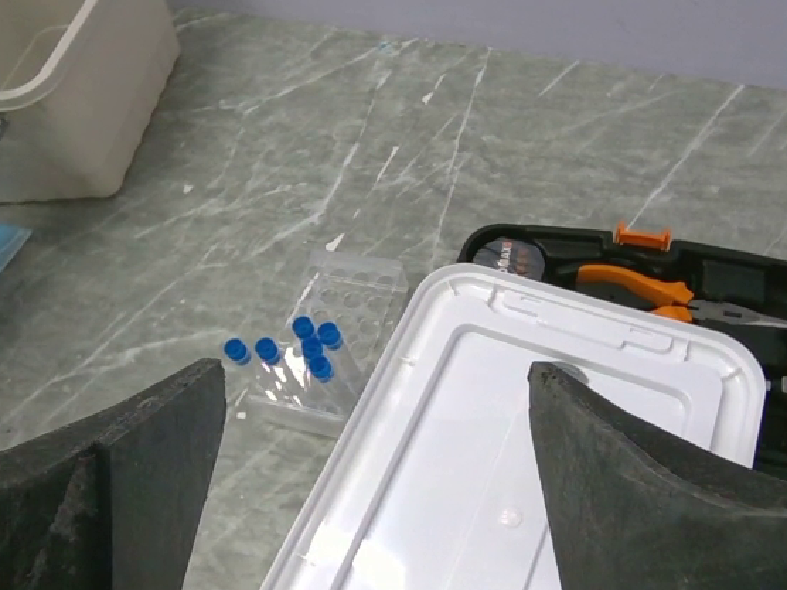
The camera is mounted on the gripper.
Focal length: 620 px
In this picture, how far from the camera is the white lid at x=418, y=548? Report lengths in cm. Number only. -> 34.7
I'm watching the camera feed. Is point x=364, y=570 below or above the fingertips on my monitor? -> below
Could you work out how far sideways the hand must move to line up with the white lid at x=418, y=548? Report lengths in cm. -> 1.7 to the right
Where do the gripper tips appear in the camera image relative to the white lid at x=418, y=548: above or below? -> above
